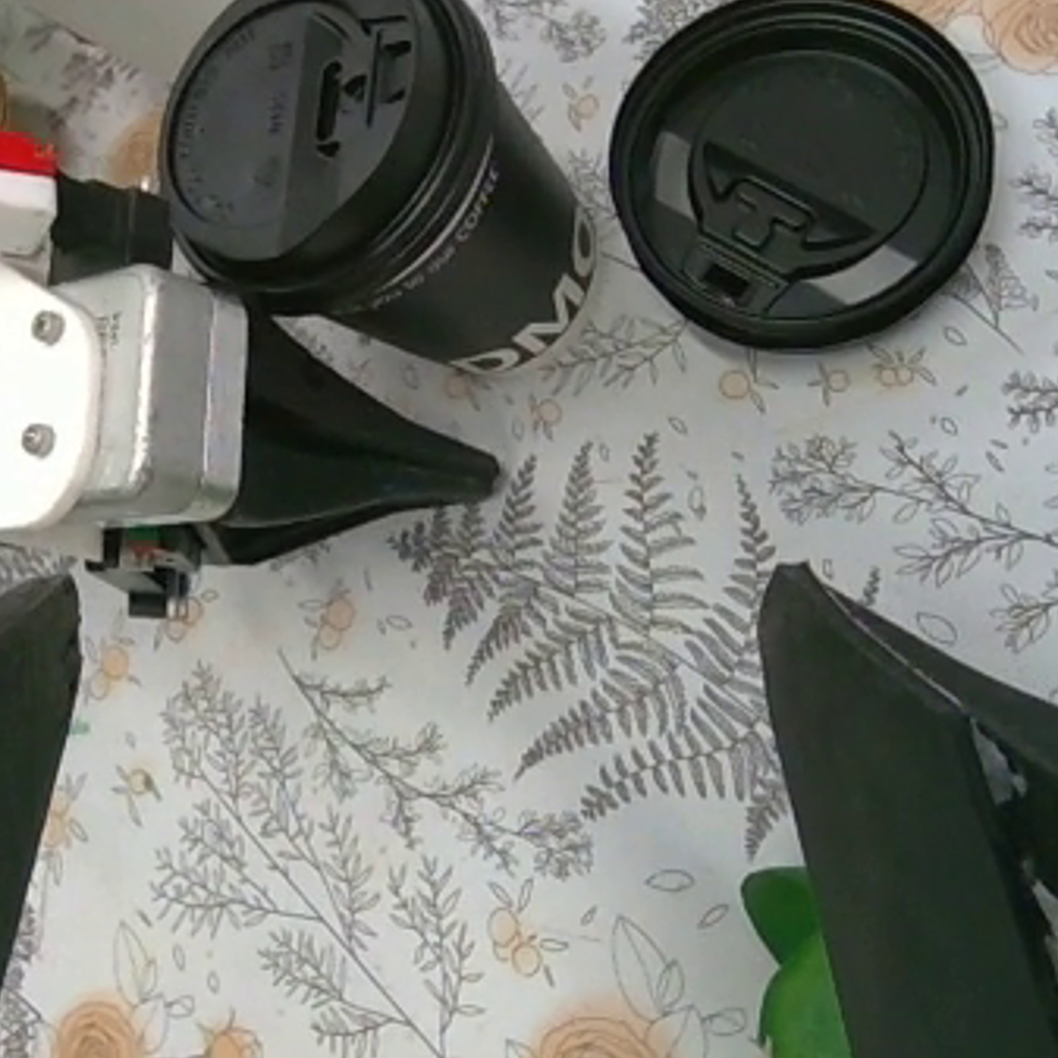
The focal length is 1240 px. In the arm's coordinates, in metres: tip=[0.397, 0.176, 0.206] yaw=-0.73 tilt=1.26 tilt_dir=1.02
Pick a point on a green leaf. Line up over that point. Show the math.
Green leaf: pixel (783, 912)
Going straight down, the gripper lands at: (806, 745)
Gap right in the image ~ 0.001 m
Gap up in the image ~ -0.038 m
Image right, in the arm's axes = (cos(yaw), sin(yaw)) = (cos(-0.73), sin(-0.73)) = (0.745, -0.667)
Image up, in the arm's axes = (-sin(yaw), cos(yaw)) = (0.667, 0.745)
Move = gap right * image right + gap up * image up = 0.001 * (0.745, -0.667) + (-0.038) * (0.667, 0.745) = (-0.025, -0.029) m
Target = tip + move = (0.397, 0.176) + (-0.025, -0.029) = (0.372, 0.147) m
Distance to move = sqrt((-0.025)**2 + (-0.029)**2) = 0.038 m
Lined up already (within 0.02 m)? 0.038 >= 0.02, so no
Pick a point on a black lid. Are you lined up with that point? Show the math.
Black lid: pixel (802, 142)
Going straight down, the gripper lands at: (806, 745)
Gap right in the image ~ 0.020 m
Gap up in the image ~ 0.150 m
Image right, in the arm's axes = (cos(yaw), sin(yaw)) = (cos(-0.73), sin(-0.73)) = (0.745, -0.667)
Image up, in the arm's axes = (-sin(yaw), cos(yaw)) = (0.667, 0.745)
Move = gap right * image right + gap up * image up = 0.020 * (0.745, -0.667) + 0.150 * (0.667, 0.745) = (0.115, 0.098) m
Target = tip + move = (0.397, 0.176) + (0.115, 0.098) = (0.512, 0.274) m
Distance to move = sqrt(0.115**2 + 0.098**2) = 0.151 m
Lined up (within 0.02 m)? 0.151 >= 0.02, so no
